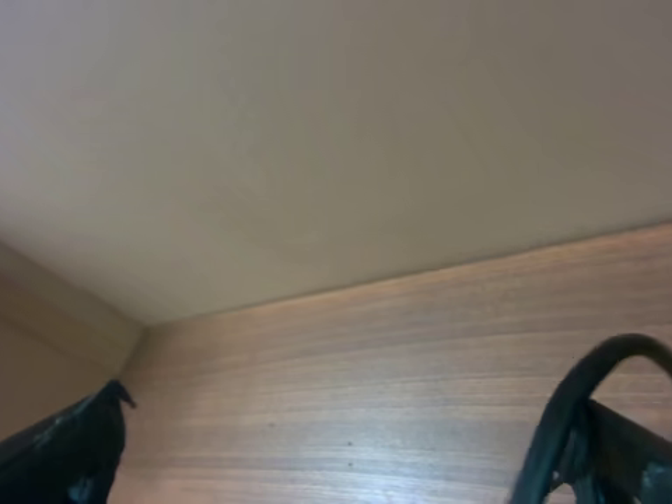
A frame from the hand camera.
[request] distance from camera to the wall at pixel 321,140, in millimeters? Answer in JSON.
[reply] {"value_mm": 429}
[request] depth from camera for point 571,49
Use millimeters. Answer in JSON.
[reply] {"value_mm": 306}
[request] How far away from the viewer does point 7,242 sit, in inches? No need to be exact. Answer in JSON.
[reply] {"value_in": 31}
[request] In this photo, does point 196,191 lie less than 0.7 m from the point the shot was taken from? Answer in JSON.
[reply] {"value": true}
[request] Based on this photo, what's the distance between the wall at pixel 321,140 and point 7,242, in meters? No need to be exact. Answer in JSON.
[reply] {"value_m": 0.66}
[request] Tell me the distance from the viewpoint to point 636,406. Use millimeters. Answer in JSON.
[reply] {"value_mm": 326}
